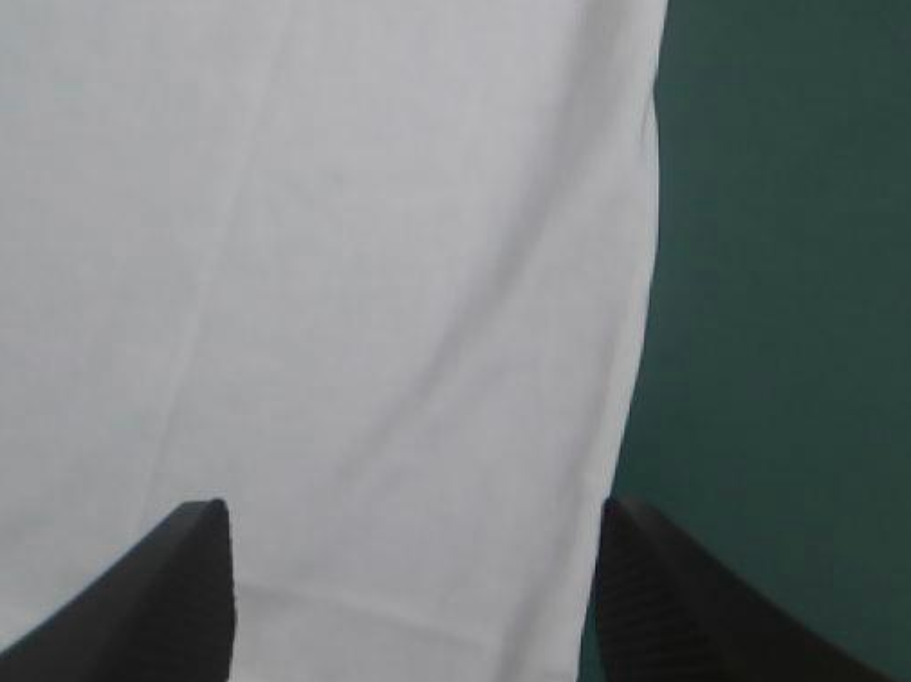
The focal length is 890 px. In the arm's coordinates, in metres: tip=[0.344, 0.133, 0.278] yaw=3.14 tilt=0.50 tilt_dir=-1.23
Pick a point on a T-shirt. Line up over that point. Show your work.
T-shirt: pixel (269, 226)
Where the gripper would land: (499, 479)
Offset right in the image ≈ -0.085 m
Offset up in the image ≈ 0.091 m
Image right, in the arm's axes = (cos(yaw), sin(yaw)) = (cos(3.14), sin(3.14)) = (-1.000, 0.002)
Image up, in the arm's axes = (-sin(yaw), cos(yaw)) = (-0.002, -1.000)
Move = offset right × image right + offset up × image up = -0.085 × (-1.000, 0.002) + 0.091 × (-0.002, -1.000) = (0.085, -0.091) m
Target = tip + move = (0.344, 0.133) + (0.085, -0.091) = (0.429, 0.042) m
Distance to move = √(0.085² + (-0.091)²) = 0.125 m
Lined up before moving (within 0.02 m)? 0.125 ≥ 0.02, so no
